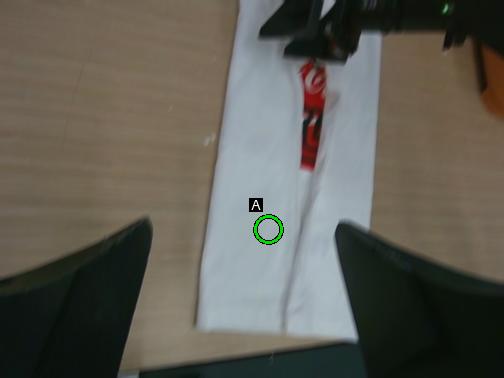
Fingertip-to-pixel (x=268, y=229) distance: 255 mm.
